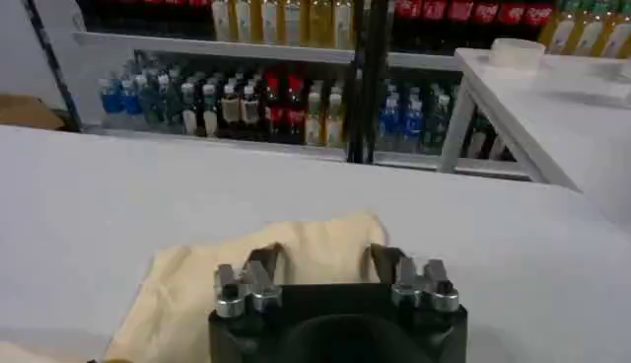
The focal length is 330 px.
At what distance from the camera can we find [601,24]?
70.9 cm

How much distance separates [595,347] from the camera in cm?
16.1

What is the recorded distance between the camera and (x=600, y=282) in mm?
192

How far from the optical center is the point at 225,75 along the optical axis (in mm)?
1078

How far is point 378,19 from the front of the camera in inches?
33.76

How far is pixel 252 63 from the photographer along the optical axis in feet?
3.488

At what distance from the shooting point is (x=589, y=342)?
163mm

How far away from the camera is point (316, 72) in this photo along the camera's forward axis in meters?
1.054
